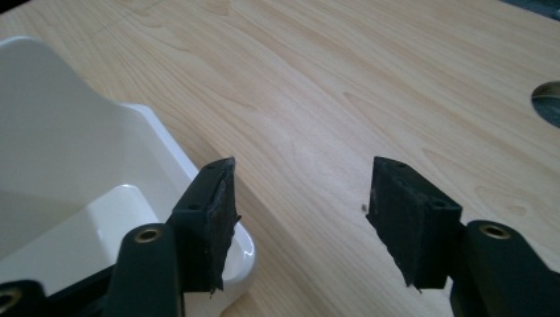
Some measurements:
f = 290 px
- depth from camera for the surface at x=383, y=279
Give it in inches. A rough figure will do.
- Estimated at 6in.
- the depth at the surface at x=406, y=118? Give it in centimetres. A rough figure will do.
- That's 22cm.
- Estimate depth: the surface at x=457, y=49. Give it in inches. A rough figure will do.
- 10in or so.
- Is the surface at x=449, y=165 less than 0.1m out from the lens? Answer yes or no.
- no
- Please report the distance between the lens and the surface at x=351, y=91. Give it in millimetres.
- It's roughly 239mm from the lens.
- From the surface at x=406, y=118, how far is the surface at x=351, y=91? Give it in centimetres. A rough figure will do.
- 5cm
